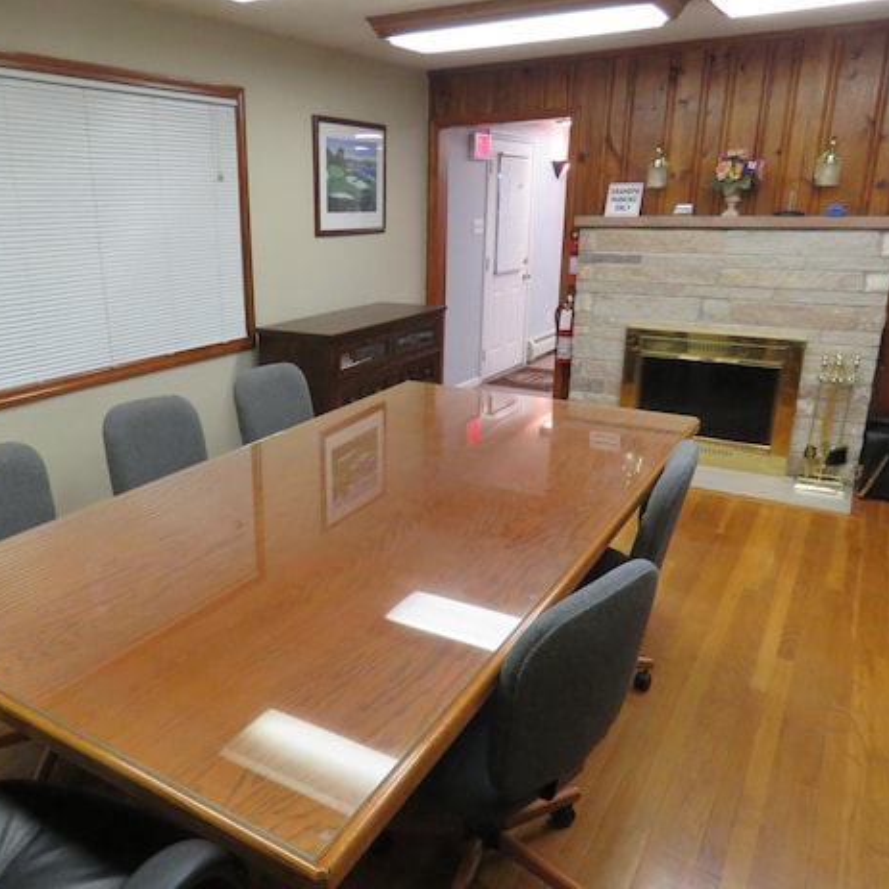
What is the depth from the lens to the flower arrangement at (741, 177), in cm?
414.5
